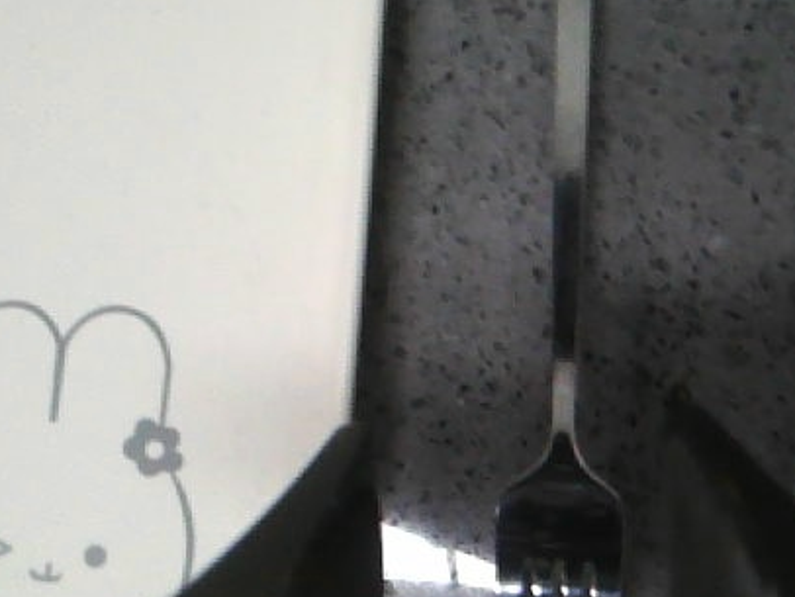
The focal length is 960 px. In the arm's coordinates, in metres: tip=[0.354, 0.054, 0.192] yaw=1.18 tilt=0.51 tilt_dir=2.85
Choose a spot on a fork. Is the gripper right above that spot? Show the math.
Fork: at (561, 517)
Going straight down, the gripper lands at: (550, 440)
Gap right in the picture ≈ 0.002 m
Gap up in the picture ≈ -0.013 m
Picture right, in the arm's axes = (cos(yaw), sin(yaw)) = (cos(1.18), sin(1.18)) = (0.381, 0.925)
Picture up, in the arm's axes = (-sin(yaw), cos(yaw)) = (-0.925, 0.381)
Move = gap right × picture right + gap up × picture up = 0.002 × (0.381, 0.925) + (-0.013) × (-0.925, 0.381) = (0.013, -0.003) m
Target = tip + move = (0.354, 0.054) + (0.013, -0.003) = (0.367, 0.051) m
Length of the move = √(0.013² + (-0.003)²) = 0.013 m
Lined up (within 0.02 m)? 0.013 < 0.02, so yes
